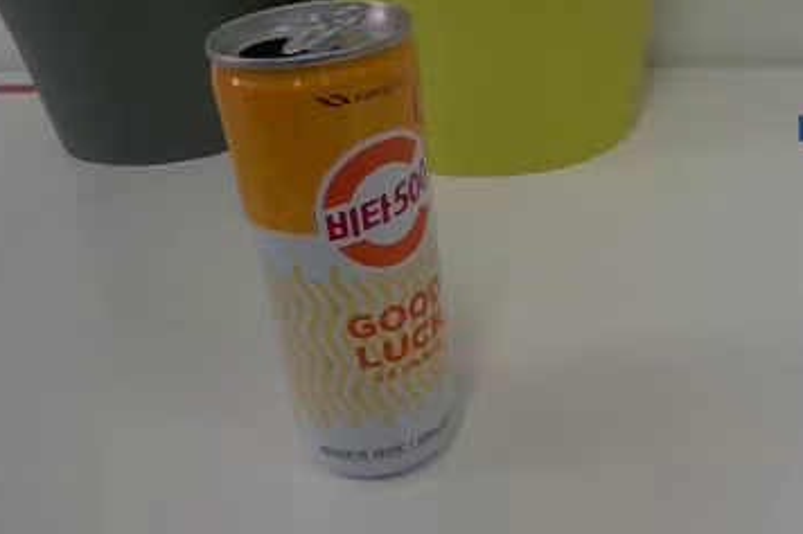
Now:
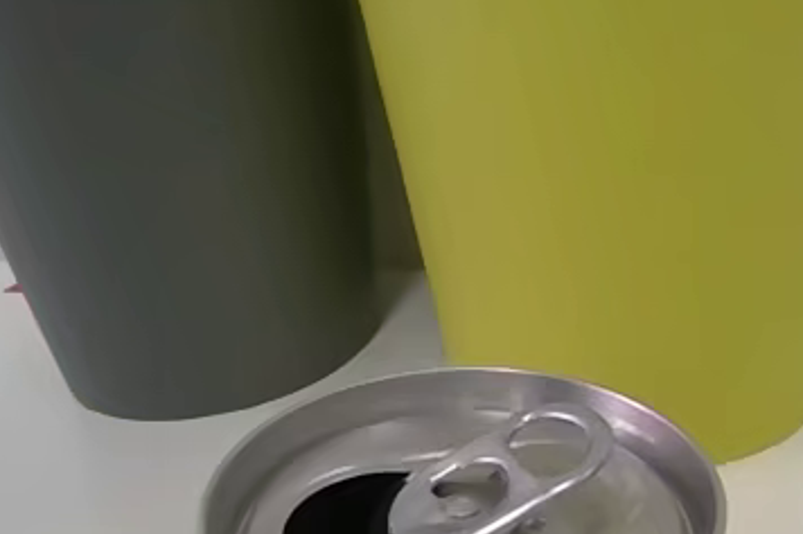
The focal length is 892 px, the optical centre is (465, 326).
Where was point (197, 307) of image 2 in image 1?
[168, 70]
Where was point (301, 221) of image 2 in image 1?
[244, 6]
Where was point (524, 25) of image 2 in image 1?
out of view
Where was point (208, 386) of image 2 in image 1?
[176, 135]
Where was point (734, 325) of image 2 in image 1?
[552, 67]
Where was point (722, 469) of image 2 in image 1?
[548, 174]
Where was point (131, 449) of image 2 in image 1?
[121, 181]
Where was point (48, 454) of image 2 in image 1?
[55, 186]
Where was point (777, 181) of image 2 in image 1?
out of view
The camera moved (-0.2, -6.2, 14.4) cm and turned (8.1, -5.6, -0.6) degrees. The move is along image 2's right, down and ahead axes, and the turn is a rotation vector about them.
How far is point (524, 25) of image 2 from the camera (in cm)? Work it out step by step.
Match in image 1: out of view, so can't triangulate
Depth ≈ 24.0 cm
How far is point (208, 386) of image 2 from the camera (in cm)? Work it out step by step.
Match in image 1: (176, 135)
Lens distortion: small
Corrected for the turn = (176, 135) rotated by (-8.1, 5.6, 0.6) degrees = (276, 265)
Shift in y = 265 - 386 = -121 px
Pixels from centre = 265 - 326 = -61 px
Depth = (focal length · move down - pixels from centre · move ahead) / shift = (892 · (-6.2) - (-61) · 14.4) / (-121) = (-5530.4 - (-878.4)) / (-121) = -4652 / (-121) = 38.4 cm
